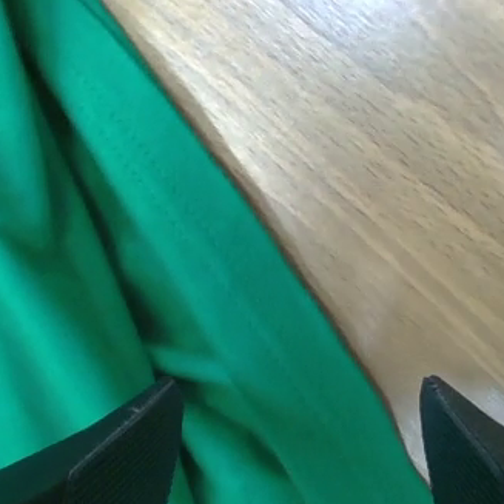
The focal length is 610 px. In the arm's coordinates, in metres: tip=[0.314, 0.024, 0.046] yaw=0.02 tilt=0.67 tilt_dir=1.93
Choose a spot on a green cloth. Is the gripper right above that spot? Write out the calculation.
Green cloth: pixel (42, 245)
Going straight down, the gripper lands at: (327, 352)
Error right in the image: about -0.075 m
Error up in the image: about 0.034 m
Image right, in the arm's axes = (cos(yaw), sin(yaw)) = (cos(0.02), sin(0.02)) = (1.000, 0.020)
Image up, in the arm's axes = (-sin(yaw), cos(yaw)) = (-0.020, 1.000)
Move = error right * image right + error up * image up = -0.075 * (1.000, 0.020) + 0.034 * (-0.020, 1.000) = (-0.076, 0.033) m
Target = tip + move = (0.314, 0.024) + (-0.076, 0.033) = (0.238, 0.057) m
Distance to move = sqrt((-0.076)^2 + 0.033^2) = 0.083 m
Lined up (within 0.02 m)? 0.083 >= 0.02, so no
